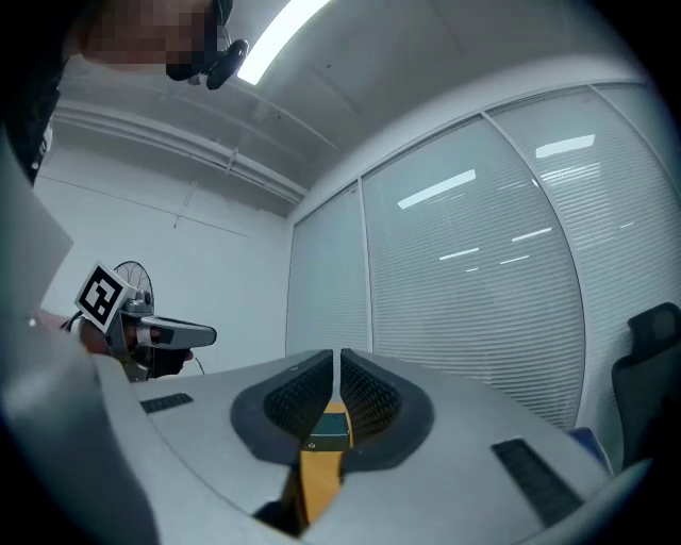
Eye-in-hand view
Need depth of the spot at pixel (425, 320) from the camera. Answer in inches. It's about 30 inches away.
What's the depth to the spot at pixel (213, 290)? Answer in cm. 146 centimeters or so.
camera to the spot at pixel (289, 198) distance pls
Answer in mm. The camera is 2080 millimeters from the spot at pixel (289, 198).
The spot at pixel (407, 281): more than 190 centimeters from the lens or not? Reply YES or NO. NO
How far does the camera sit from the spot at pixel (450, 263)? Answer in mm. I'd estimate 729 millimeters.
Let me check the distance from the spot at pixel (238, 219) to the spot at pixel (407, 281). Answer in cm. Around 209 centimeters.
